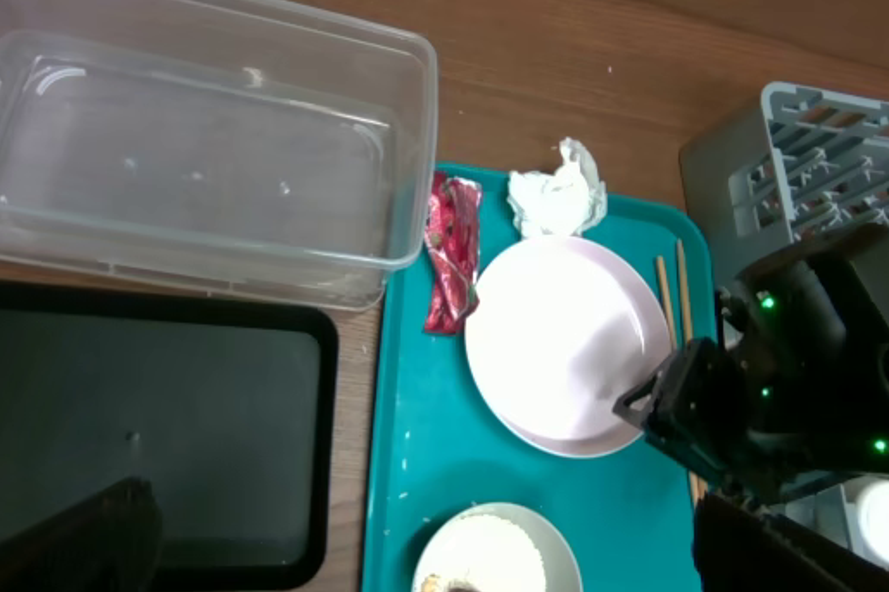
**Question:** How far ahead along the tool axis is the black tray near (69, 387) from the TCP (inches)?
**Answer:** 9.7 inches or so.

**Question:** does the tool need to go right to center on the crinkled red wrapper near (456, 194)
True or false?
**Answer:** True

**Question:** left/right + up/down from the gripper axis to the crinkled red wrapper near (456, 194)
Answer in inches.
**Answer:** Move 0.9 inches right and 1.8 inches down.

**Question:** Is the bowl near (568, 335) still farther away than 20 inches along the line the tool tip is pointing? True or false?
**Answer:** False

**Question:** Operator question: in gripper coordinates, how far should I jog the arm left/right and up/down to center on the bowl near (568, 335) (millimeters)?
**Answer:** Move 119 millimeters right and 158 millimeters down.

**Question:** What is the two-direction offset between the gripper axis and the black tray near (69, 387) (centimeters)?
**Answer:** Move 24.6 centimeters left and 14.3 centimeters down.

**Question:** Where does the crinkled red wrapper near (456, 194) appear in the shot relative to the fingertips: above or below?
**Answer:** In the shot, the crinkled red wrapper near (456, 194) is above the fingertips.

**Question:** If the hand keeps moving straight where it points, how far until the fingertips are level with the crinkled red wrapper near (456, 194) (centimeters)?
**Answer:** Close to 39.0 centimeters.

